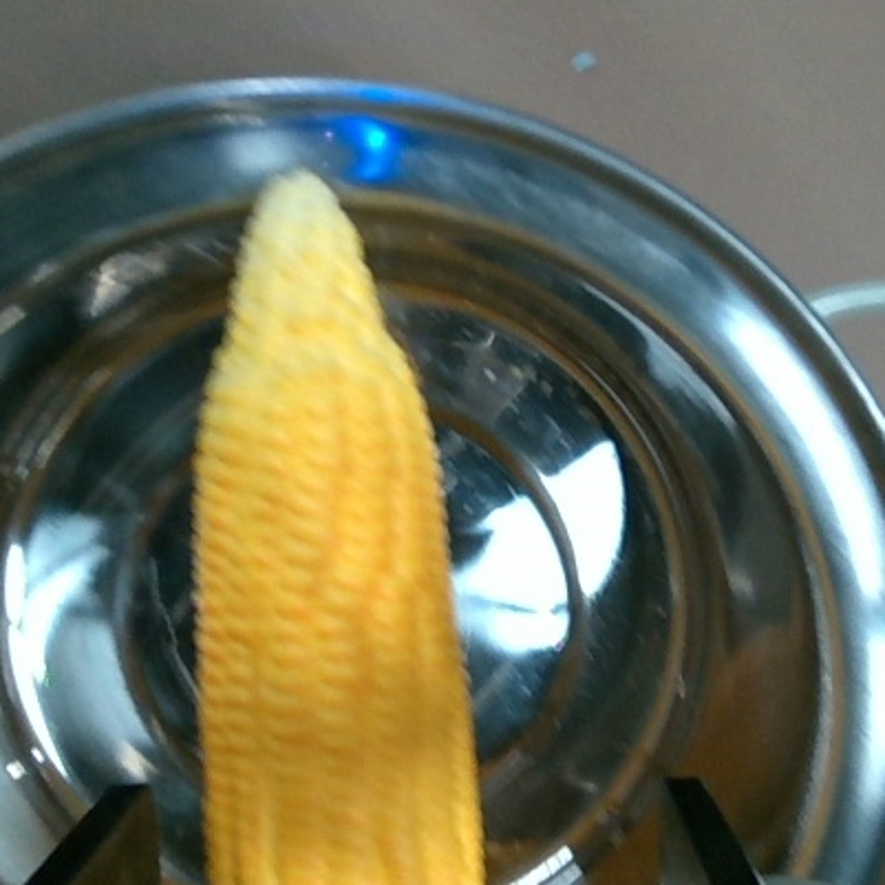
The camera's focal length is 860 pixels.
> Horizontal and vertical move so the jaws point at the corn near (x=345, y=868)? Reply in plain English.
You'd go 11 millimetres left and 7 millimetres down.
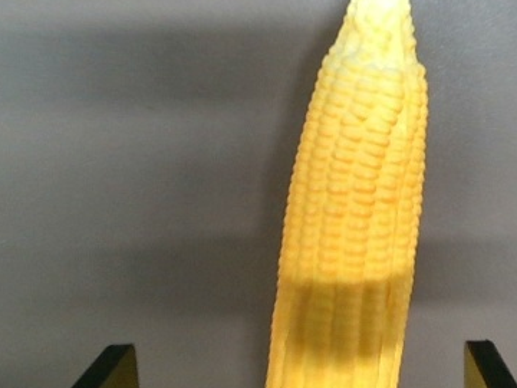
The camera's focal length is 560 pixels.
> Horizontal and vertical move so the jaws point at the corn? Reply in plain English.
You'd go 15 millimetres right and 29 millimetres up.
